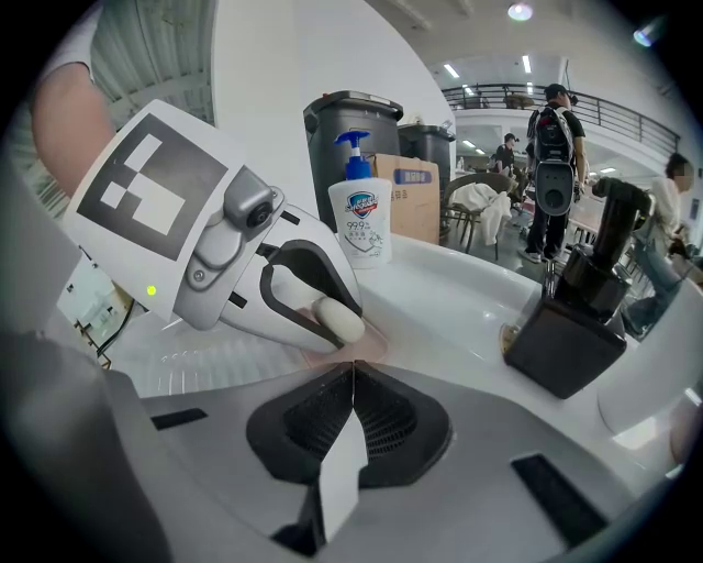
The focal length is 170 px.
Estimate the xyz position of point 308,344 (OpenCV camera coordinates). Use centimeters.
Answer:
(-3.4, 5.0, 12.2)

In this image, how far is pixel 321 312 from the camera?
139mm

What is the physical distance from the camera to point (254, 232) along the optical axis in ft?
0.30

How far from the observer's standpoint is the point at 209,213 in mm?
61

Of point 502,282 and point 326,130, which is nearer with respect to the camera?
point 502,282

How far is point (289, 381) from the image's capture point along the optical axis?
0.07m

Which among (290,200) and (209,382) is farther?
(290,200)

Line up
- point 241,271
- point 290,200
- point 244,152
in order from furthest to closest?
point 290,200 > point 244,152 > point 241,271

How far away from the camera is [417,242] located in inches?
9.00

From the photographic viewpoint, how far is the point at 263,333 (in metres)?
0.10

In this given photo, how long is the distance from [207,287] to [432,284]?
21.1cm

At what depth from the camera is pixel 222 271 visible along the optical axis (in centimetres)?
8.2

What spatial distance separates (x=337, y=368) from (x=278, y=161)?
0.51 metres

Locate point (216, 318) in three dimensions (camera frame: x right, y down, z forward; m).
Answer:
(-0.082, 0.023, 0.084)

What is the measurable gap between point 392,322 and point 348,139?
0.698 ft

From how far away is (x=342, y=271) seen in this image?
0.14m

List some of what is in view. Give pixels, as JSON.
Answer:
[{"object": "shallow pale-pink soap dish", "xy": [357, 345]}]

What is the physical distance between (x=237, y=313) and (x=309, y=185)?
1.609ft
